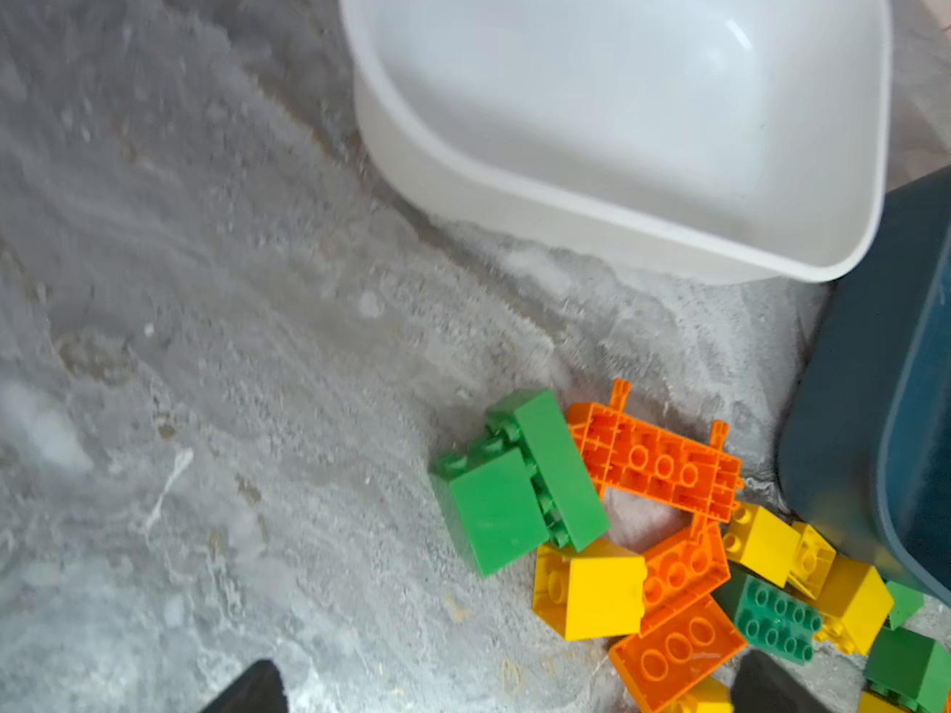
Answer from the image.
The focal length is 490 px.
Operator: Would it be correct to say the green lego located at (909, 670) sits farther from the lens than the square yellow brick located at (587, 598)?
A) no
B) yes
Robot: B
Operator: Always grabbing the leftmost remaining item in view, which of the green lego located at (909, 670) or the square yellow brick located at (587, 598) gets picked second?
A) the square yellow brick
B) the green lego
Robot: B
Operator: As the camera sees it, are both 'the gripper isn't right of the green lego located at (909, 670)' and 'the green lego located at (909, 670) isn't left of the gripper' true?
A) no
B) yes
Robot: B
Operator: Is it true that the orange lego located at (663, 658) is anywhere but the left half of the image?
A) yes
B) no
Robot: A
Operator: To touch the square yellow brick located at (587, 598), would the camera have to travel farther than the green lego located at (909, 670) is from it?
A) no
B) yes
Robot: A
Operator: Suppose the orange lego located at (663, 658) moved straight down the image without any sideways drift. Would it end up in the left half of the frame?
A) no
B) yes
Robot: A
